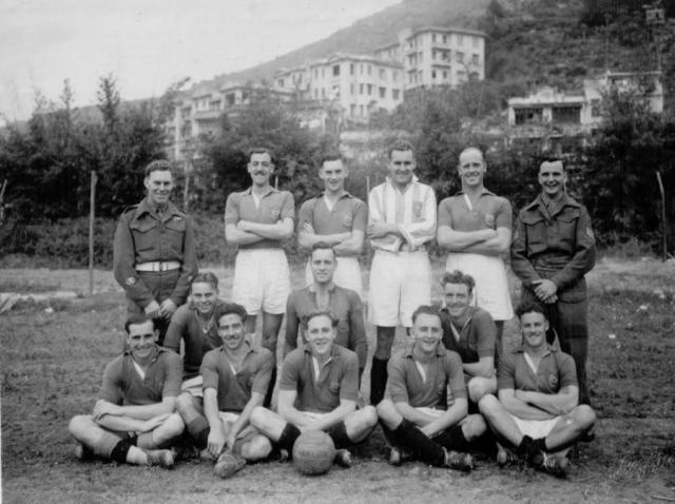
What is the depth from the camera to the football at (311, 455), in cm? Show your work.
Edges: (314, 430), (314, 476)
True size across the line of sight: about 30.1 cm
Size in pixels = 476 - 430 = 46 px
Focal length: about 670 px
Depth = focal length * true size / size in pixels = 670 * 30.1 / 46 = 438.4 cm
